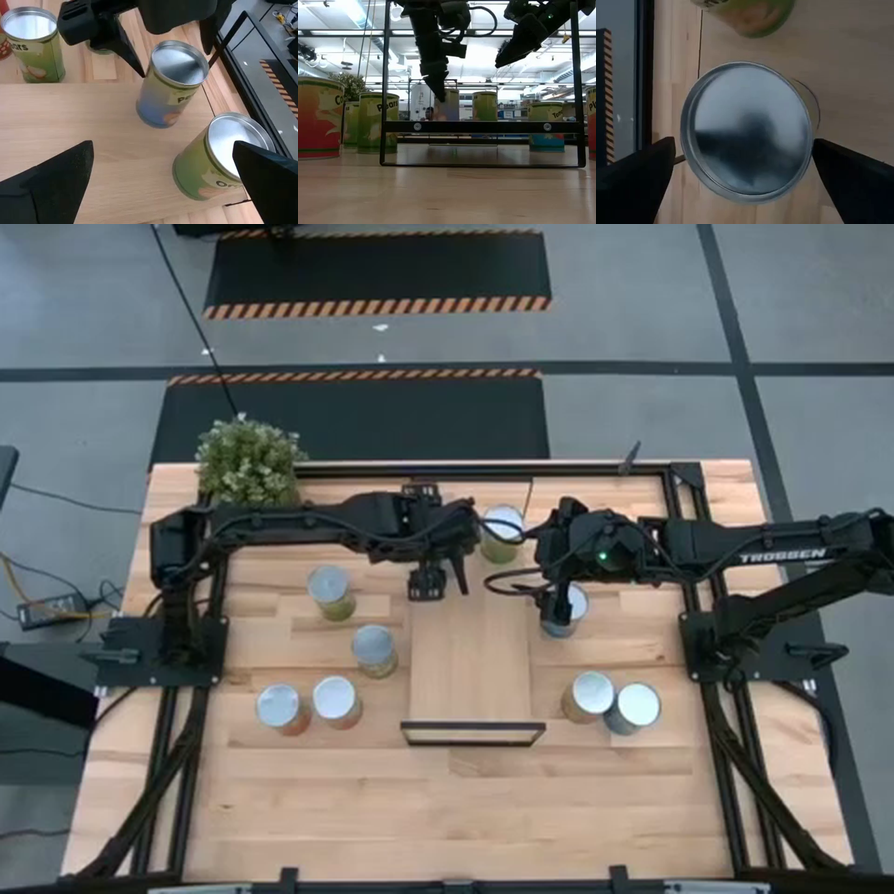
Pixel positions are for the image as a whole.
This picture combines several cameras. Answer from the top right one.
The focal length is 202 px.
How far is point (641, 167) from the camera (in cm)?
7.1
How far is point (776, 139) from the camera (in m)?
0.104
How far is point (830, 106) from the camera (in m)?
0.166
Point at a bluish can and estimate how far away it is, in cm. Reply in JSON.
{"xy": [747, 127], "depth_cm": 10.8}
